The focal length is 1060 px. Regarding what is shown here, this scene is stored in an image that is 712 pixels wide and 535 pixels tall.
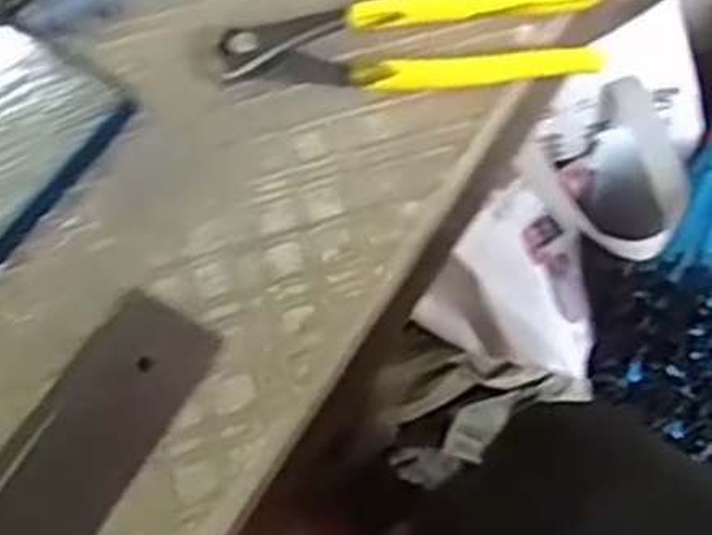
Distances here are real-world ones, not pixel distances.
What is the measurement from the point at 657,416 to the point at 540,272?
0.228m

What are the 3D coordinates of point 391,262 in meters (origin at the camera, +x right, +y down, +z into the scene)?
(0.016, -0.002, 0.437)

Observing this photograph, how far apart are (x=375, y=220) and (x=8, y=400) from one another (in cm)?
15.4

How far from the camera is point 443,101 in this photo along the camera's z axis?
45.8 centimetres

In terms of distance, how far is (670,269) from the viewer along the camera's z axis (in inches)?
30.29

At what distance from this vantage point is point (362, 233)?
446 millimetres

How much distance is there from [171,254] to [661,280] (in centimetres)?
44.1

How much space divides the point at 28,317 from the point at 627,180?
541 millimetres

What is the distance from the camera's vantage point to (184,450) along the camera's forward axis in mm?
422

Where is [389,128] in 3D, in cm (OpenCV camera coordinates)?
(1.7, -5.9, 46.1)

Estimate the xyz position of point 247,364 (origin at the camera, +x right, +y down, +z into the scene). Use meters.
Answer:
(-0.039, 0.038, 0.431)

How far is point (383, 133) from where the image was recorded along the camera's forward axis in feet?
1.512

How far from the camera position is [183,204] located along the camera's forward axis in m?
0.469

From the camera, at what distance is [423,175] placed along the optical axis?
44.8 centimetres

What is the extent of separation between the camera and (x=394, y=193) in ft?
1.472

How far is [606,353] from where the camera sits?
96.5 centimetres

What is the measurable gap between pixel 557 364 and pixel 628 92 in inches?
10.05
